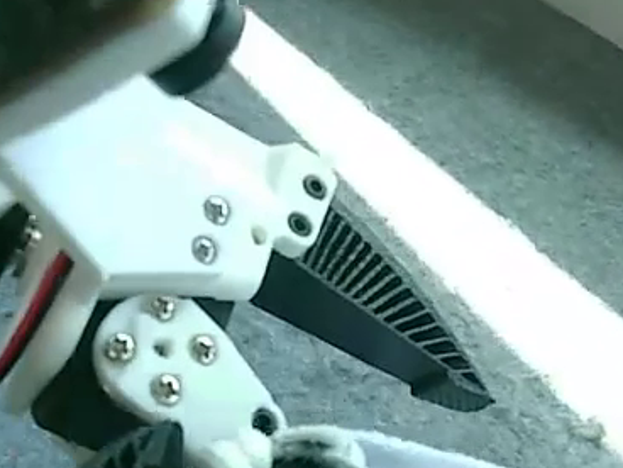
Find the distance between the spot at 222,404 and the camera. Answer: 14.0 centimeters.
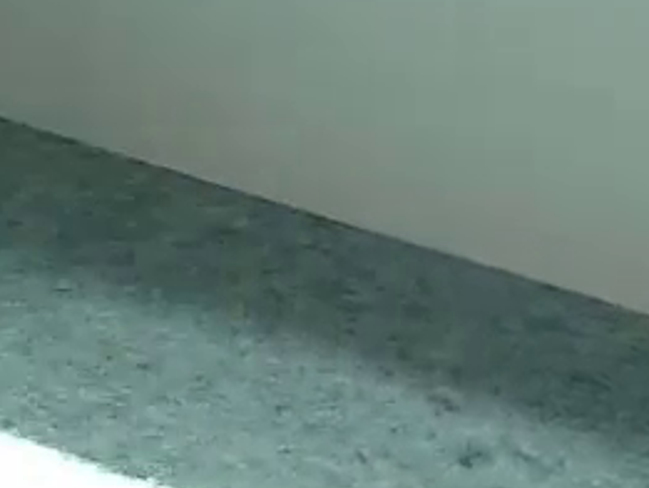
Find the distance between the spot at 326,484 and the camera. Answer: 34.8 centimeters.
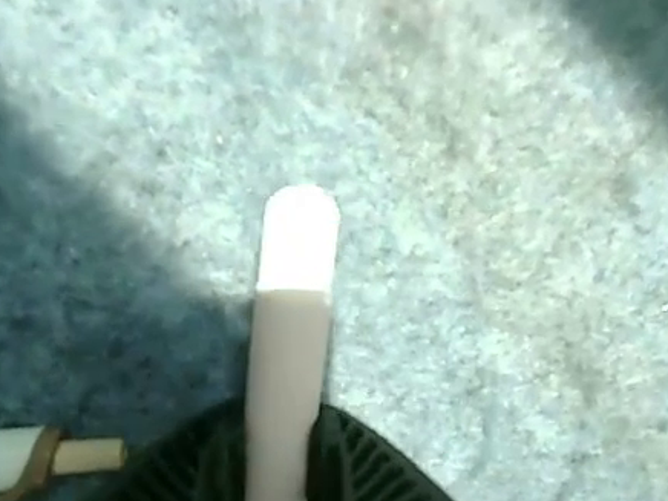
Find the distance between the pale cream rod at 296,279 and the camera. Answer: 10.7 centimeters.
